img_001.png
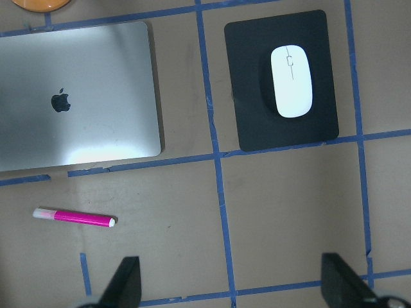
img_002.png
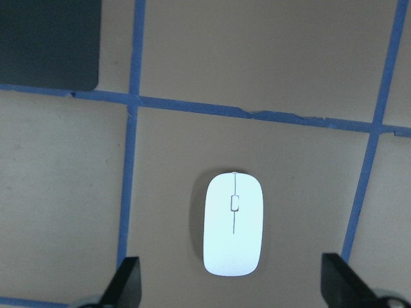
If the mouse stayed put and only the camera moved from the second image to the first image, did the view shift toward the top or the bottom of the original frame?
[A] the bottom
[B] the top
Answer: [A] the bottom
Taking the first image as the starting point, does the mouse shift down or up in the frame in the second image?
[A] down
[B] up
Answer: [A] down
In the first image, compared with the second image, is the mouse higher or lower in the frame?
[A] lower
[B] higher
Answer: [B] higher
